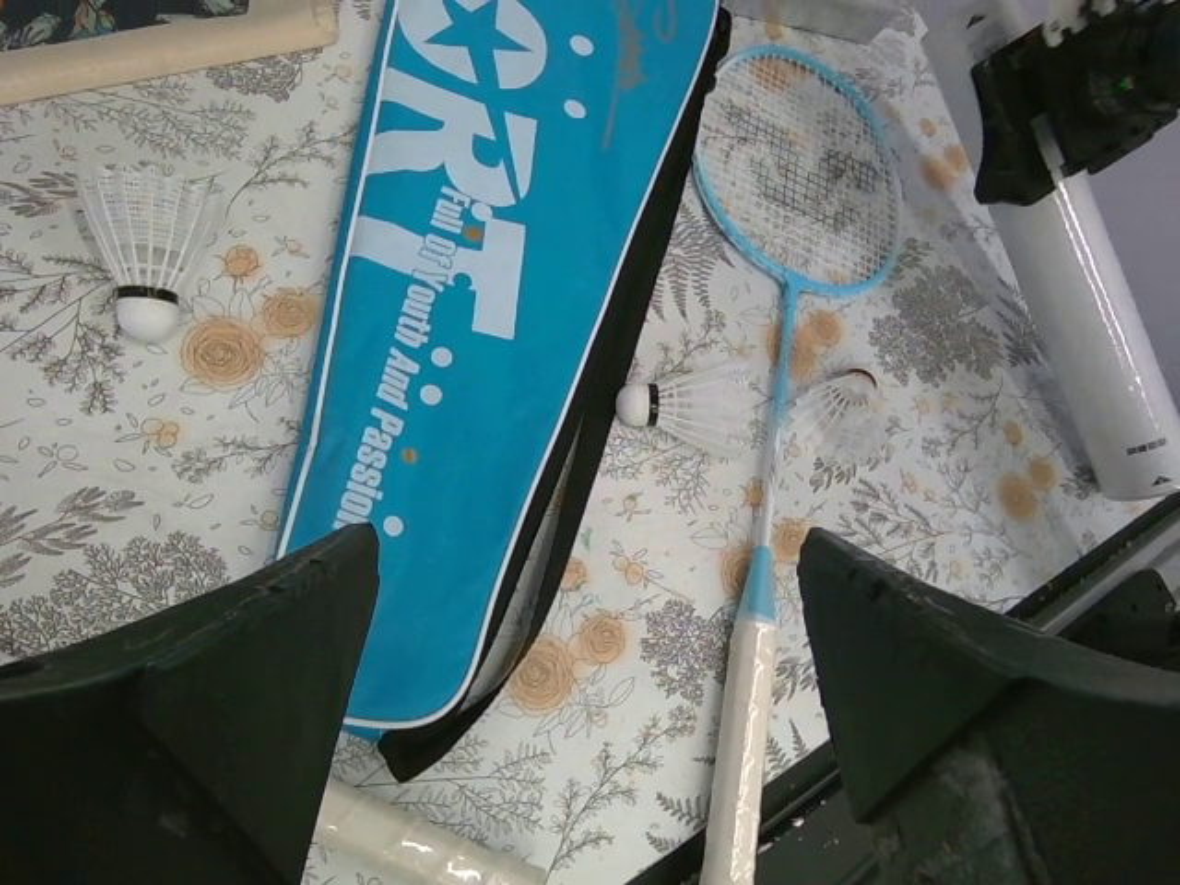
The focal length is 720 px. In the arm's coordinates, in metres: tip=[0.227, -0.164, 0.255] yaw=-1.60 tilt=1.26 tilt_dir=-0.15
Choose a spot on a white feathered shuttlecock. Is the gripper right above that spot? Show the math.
White feathered shuttlecock: pixel (150, 216)
Going straight down, the gripper lands at: (423, 647)
Gap right in the picture ≈ -0.150 m
Gap up in the picture ≈ 0.188 m
Picture right, in the arm's axes = (cos(yaw), sin(yaw)) = (cos(-1.60), sin(-1.60)) = (-0.029, -1.000)
Picture up, in the arm's axes = (-sin(yaw), cos(yaw)) = (1.000, -0.029)
Move = gap right × picture right + gap up × picture up = -0.150 × (-0.029, -1.000) + 0.188 × (1.000, -0.029) = (0.192, 0.145) m
New position = tip + move = (0.227, -0.164) + (0.192, 0.145) = (0.419, -0.019) m
Distance to move = √(0.192² + 0.145²) = 0.241 m
Lined up (within 0.02 m)? 0.241 ≥ 0.02, so no
